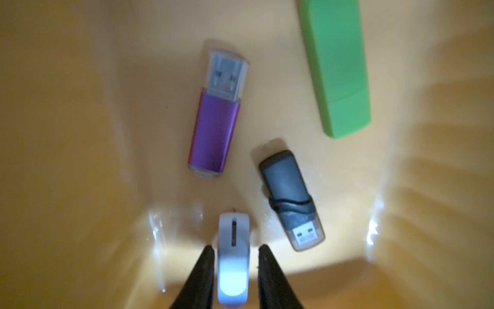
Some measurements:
| distance from camera to the white flash drive at (x=234, y=233) (inches) | 3.4 |
| in-plane offset from the gripper axis to the black flash drive at (x=290, y=200) (inches) | 1.0 right / 1.1 up |
| approach-axis distance from the jaw tips to the black flash drive at (x=290, y=200) (inches) | 0.3 |
| end effector centering move for the white flash drive at (x=234, y=233) (inches) | 0.2 left / 0.6 up |
